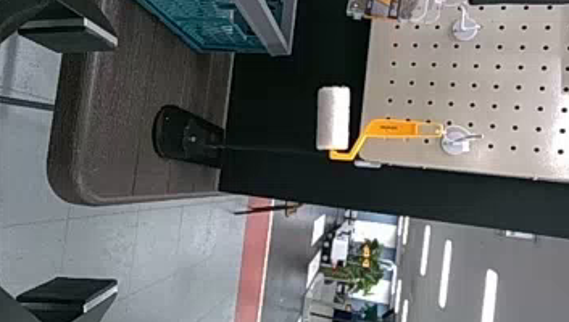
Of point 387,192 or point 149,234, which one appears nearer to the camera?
point 387,192

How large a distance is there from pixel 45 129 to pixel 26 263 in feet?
1.420

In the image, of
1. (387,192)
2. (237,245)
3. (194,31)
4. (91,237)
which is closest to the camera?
(194,31)

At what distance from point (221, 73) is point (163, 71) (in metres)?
0.189

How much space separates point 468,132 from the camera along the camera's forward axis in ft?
1.667

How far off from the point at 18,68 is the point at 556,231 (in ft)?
4.295

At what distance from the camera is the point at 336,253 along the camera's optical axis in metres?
6.736

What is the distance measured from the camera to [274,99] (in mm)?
662

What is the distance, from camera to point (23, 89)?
1001 mm

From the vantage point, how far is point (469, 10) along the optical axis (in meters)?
0.523

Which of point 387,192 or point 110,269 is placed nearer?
point 387,192

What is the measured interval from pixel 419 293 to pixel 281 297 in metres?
2.227

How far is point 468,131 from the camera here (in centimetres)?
51.0

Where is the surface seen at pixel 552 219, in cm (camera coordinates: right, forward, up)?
(40.6, 53.2, -8.9)

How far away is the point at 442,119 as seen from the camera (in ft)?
1.709

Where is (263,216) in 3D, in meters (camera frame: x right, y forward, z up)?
(-0.209, 3.462, -0.550)

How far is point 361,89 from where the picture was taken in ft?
2.007

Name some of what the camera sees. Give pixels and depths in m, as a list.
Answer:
- roller (334, 118): 0.454 m
